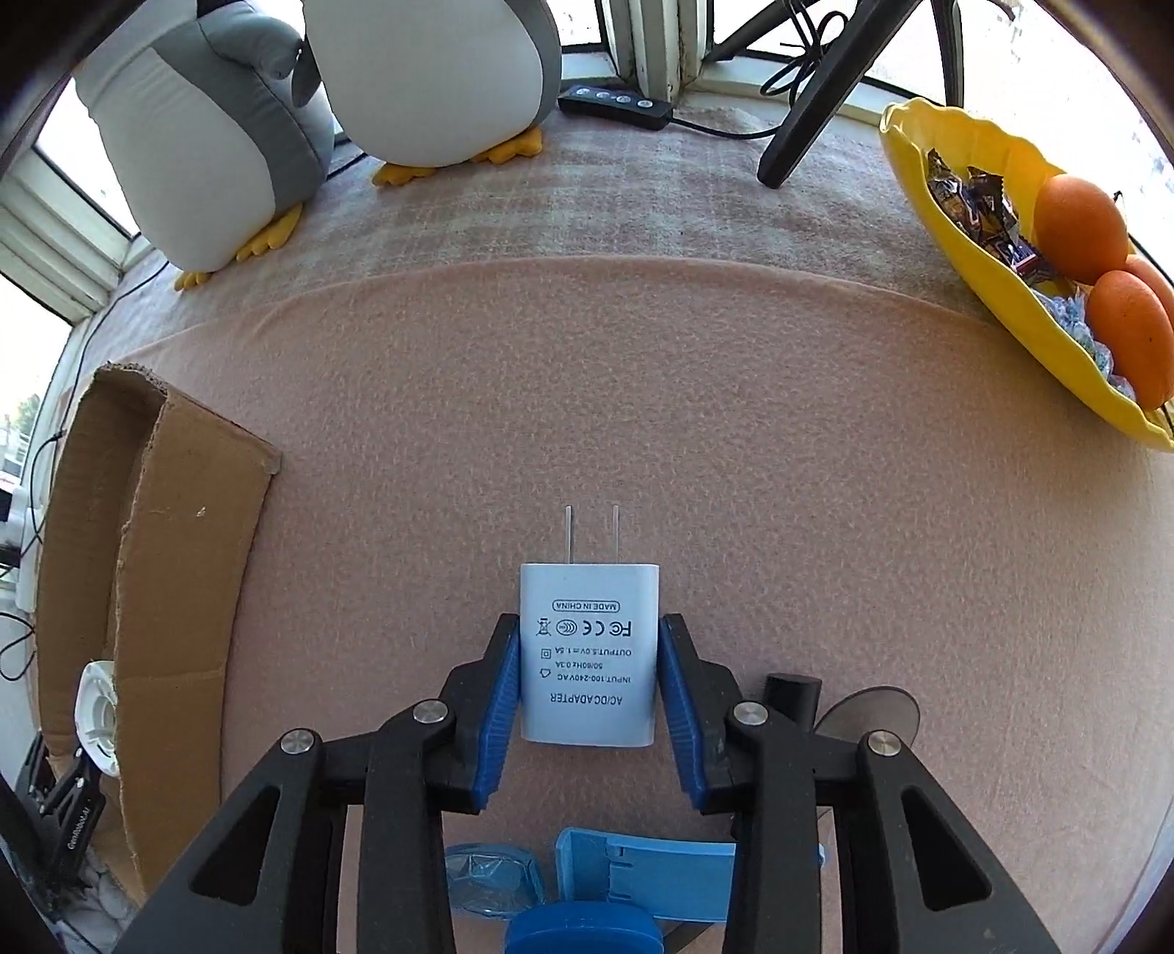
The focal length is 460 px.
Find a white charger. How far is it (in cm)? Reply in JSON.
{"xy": [588, 617], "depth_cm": 10.6}
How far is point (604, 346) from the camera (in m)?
0.150
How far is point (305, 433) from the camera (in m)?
0.160
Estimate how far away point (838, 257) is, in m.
0.150
